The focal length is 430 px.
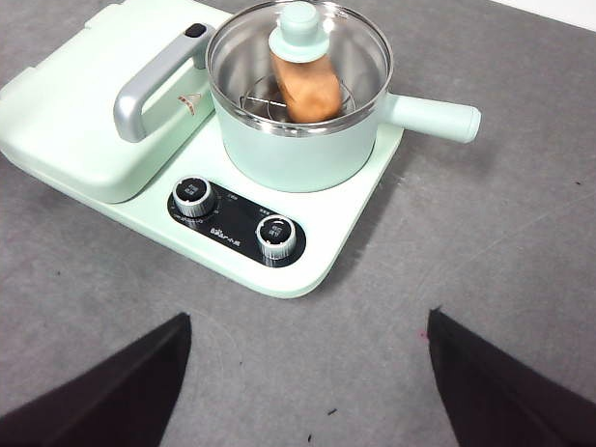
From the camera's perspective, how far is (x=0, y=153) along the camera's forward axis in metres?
0.497

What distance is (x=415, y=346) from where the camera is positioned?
1.277ft

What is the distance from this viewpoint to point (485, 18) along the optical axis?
0.626 meters

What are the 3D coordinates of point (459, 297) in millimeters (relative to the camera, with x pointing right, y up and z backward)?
(153, -71, -412)

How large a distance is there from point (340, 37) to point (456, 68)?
10.03 inches

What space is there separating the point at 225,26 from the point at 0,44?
40.9 centimetres

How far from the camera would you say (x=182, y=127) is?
418 millimetres

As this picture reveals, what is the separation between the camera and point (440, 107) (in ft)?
1.225

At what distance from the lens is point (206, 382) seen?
0.373 metres

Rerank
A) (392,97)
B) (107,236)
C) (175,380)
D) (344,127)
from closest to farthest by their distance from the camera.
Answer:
1. (175,380)
2. (344,127)
3. (392,97)
4. (107,236)

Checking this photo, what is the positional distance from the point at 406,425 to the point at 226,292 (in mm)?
194

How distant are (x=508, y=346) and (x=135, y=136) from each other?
37.9 centimetres

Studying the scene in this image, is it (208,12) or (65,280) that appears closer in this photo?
(65,280)

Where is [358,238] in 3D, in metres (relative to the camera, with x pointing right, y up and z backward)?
(0.062, -0.016, -0.444)

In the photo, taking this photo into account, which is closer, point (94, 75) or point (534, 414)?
point (534, 414)

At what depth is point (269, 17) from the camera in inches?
15.60

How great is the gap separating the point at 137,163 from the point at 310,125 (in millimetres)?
161

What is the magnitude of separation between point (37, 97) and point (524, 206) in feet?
1.643

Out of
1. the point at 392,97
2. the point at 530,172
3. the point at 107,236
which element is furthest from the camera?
the point at 530,172

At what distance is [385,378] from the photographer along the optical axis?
1.231ft

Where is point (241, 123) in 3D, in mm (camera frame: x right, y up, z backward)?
(-45, 80, -348)

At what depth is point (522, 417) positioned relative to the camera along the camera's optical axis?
0.247 feet

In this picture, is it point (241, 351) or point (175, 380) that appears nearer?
point (175, 380)
